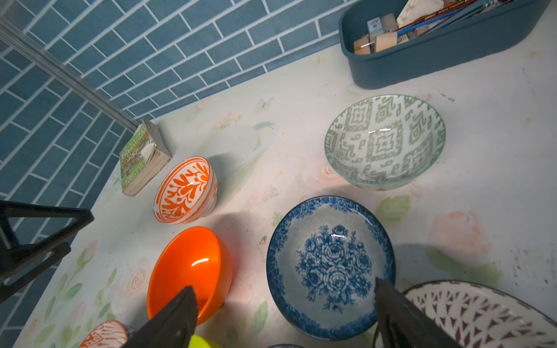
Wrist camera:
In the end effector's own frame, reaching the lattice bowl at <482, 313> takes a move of 14.2 centimetres to the right, 5.3 centimetres down and 2.3 centimetres forward.
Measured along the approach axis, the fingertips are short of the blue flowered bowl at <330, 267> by 9.4 centimetres.
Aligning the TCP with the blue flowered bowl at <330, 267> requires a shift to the right.
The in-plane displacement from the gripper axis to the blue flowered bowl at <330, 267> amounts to 5.4 centimetres to the right and 9.2 centimetres down.
